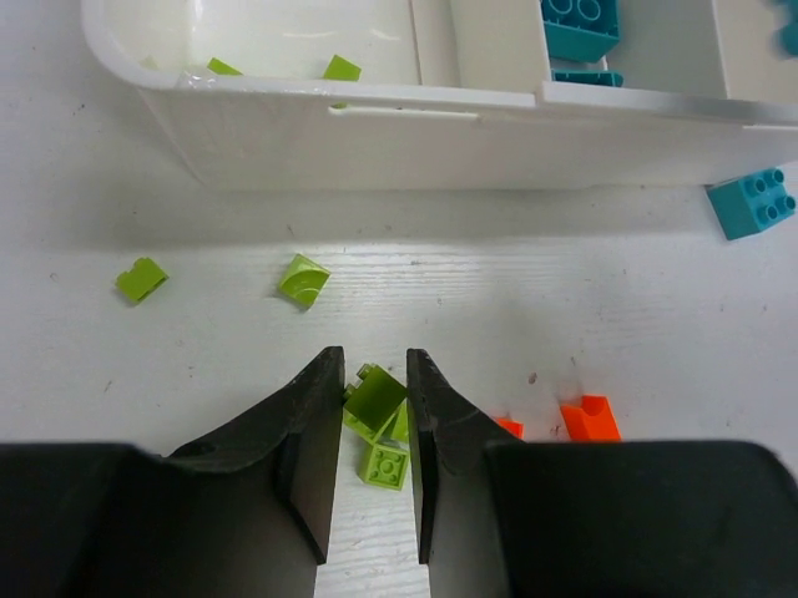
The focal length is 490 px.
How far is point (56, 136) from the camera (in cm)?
18.5
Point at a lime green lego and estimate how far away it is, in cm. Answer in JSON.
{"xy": [145, 277], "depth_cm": 18.2}
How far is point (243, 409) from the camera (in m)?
0.19
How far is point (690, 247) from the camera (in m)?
0.27
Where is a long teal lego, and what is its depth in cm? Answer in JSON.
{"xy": [752, 204], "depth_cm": 26.3}
